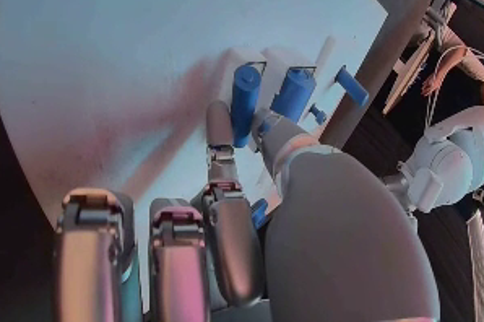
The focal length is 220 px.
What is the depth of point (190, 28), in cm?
9.0
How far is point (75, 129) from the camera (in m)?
0.074
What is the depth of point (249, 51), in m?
0.122
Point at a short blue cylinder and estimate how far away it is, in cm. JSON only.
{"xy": [298, 87], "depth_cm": 14.0}
